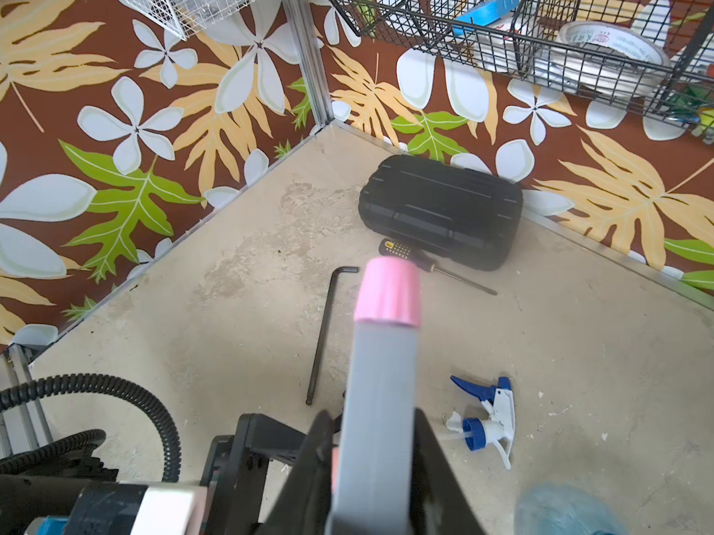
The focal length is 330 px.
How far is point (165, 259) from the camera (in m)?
0.614
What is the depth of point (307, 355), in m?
0.475
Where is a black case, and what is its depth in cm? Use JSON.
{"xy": [451, 211], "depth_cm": 49.7}
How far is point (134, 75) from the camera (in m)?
0.511
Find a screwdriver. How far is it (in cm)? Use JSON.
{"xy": [399, 247], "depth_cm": 52.8}
